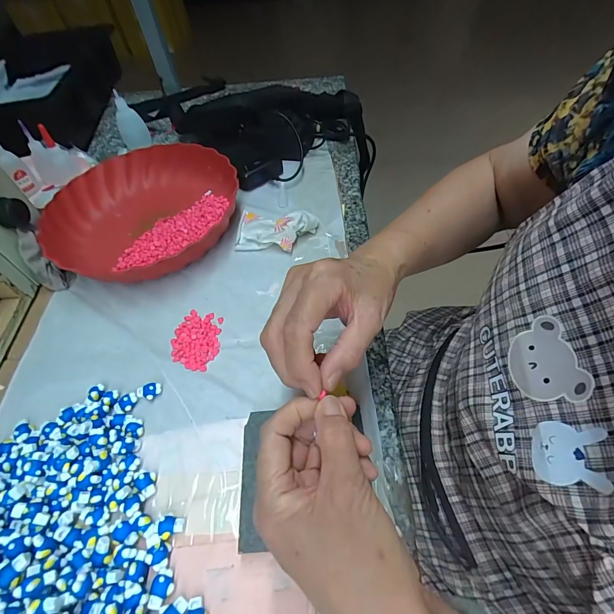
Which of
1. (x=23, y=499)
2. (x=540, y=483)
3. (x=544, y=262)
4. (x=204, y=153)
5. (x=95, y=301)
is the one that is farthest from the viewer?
(x=204, y=153)

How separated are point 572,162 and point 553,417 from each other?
192mm

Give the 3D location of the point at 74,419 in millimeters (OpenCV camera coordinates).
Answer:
(-212, 102, 311)

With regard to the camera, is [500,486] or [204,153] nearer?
[500,486]

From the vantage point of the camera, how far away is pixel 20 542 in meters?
0.239

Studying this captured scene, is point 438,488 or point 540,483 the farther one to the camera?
point 438,488

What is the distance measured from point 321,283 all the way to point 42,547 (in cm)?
27.3

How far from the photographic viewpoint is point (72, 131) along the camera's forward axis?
60.8 centimetres

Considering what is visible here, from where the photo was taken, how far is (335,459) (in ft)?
0.579

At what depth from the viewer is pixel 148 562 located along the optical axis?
0.239 meters

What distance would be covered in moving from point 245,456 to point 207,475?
0.040m

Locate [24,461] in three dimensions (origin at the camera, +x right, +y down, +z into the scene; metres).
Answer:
(-0.230, 0.126, 0.278)

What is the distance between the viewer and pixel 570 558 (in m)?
0.177

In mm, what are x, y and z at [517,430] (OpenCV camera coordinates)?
(128, 75, 207)

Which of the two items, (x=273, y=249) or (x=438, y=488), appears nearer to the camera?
(x=438, y=488)

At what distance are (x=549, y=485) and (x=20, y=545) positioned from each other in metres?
0.342

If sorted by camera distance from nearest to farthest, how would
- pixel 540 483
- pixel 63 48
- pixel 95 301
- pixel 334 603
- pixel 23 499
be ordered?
pixel 334 603
pixel 540 483
pixel 23 499
pixel 95 301
pixel 63 48

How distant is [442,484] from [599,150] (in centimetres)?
28.3

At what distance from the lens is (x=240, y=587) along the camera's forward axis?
237 mm

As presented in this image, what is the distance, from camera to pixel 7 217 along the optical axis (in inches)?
14.76

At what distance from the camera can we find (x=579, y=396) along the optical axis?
18.4 cm

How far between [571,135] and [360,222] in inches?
9.62

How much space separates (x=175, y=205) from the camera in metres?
0.518
